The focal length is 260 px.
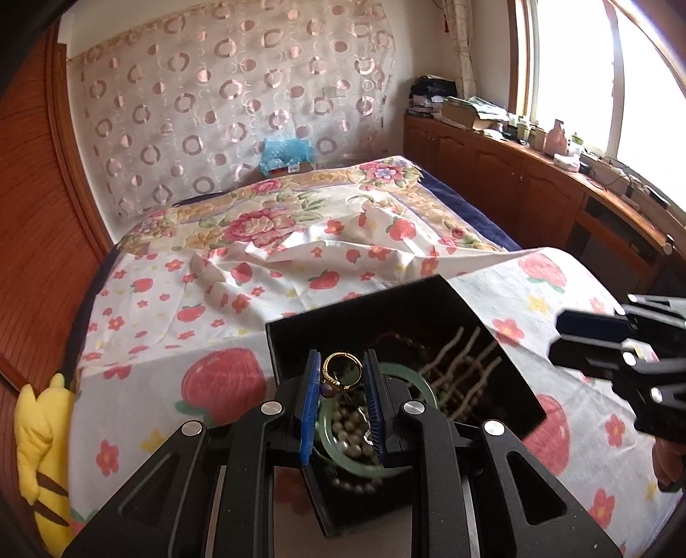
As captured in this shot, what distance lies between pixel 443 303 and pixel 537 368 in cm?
11.5

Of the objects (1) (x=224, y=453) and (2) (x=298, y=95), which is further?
(2) (x=298, y=95)

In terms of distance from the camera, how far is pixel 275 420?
0.238ft

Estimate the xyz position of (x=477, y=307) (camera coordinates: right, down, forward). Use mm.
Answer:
(131, 15, 233)

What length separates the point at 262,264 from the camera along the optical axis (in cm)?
70.6

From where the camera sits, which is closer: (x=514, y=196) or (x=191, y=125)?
(x=514, y=196)

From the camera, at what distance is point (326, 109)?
1.551 metres

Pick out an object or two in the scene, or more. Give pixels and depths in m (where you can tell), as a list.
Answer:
- yellow plush toy [41, 450]
- gold ring [340, 372]
- green jade bangle [411, 378]
- crumpled floral sheet [299, 227]: 0.864 m
- black jewelry box [365, 309]: 0.173 m

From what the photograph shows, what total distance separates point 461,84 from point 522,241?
4.129ft

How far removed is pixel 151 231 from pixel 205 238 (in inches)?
11.75

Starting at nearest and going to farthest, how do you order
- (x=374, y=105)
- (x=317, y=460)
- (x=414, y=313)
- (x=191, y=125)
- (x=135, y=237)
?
(x=317, y=460) < (x=414, y=313) < (x=135, y=237) < (x=191, y=125) < (x=374, y=105)

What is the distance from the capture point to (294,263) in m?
0.693

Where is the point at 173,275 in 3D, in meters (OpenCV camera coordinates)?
(-0.526, -0.050, 0.699)

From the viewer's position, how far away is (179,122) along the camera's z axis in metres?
1.220

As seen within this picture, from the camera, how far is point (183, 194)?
1.562m

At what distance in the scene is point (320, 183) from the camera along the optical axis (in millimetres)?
1112

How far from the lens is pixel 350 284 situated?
61.9 centimetres

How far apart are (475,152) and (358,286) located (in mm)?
1317
